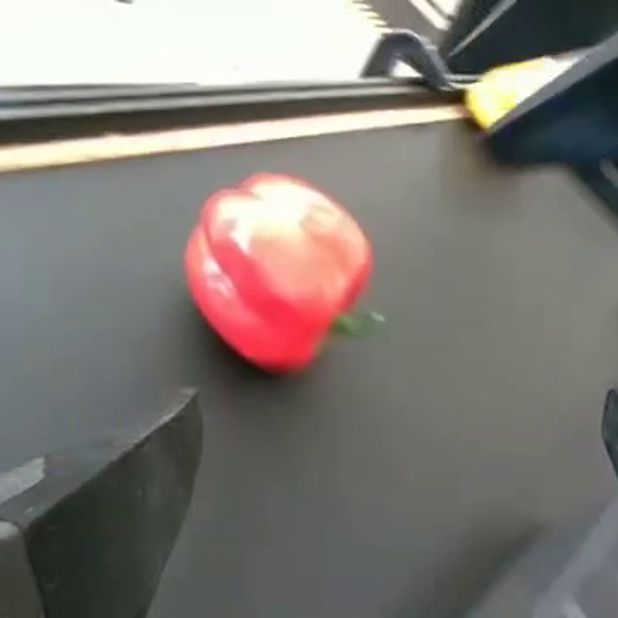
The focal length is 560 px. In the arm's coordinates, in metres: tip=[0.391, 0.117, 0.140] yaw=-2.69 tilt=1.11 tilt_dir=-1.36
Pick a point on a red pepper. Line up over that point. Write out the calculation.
Red pepper: at (277, 256)
Going straight down, the gripper lands at: (213, 595)
Error right in the picture ≈ -0.010 m, ignoring height (the point only appears right of the landing spot because of the viewpoint)
Error up in the picture ≈ 0.116 m
Picture right, in the arm's axes = (cos(yaw), sin(yaw)) = (cos(-2.69), sin(-2.69)) = (-0.900, -0.436)
Picture up, in the arm's axes = (-sin(yaw), cos(yaw)) = (0.436, -0.900)
Move = error right × picture right + error up × picture up = -0.010 × (-0.900, -0.436) + 0.116 × (0.436, -0.900) = (0.060, -0.100) m
New position = tip + move = (0.391, 0.117) + (0.060, -0.100) = (0.451, 0.017) m
Distance to move = √(0.060² + (-0.100)²) = 0.117 m
Lined up already (within 0.02 m)? 0.117 ≥ 0.02, so no
